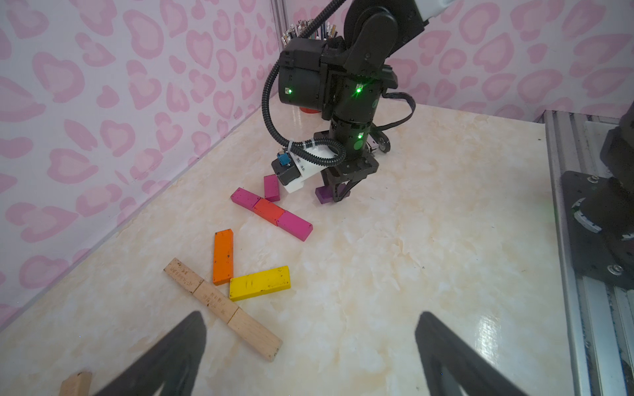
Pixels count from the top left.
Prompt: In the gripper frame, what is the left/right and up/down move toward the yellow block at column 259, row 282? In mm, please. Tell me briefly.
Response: Go 76 millimetres left and 170 millimetres down.

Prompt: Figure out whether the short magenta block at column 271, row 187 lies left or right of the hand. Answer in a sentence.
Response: Relative to the end effector, the short magenta block at column 271, row 187 falls on the left.

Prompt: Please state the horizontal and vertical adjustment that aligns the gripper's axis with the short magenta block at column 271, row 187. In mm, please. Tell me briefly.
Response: The gripper should go 80 millimetres left and 100 millimetres down.

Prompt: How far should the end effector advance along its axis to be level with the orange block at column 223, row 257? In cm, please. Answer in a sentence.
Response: Along the gripper's pointing direction, the orange block at column 223, row 257 lies ahead of the fingertips by 22.3 centimetres.

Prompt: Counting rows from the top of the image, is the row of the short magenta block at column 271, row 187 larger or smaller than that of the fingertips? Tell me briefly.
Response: The row number is smaller for the short magenta block at column 271, row 187.

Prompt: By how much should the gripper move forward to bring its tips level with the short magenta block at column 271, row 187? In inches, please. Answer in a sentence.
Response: Projected onto the approach axis, the distance from the fingertips to the short magenta block at column 271, row 187 comes to 13.8 inches.

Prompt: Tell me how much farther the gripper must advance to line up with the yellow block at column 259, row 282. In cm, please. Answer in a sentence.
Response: In the gripper's forward direction, the gap from the tips to the yellow block at column 259, row 282 measures 18.1 centimetres.

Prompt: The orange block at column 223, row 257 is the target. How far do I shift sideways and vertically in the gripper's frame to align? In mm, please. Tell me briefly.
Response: It's 143 millimetres left and 162 millimetres down.

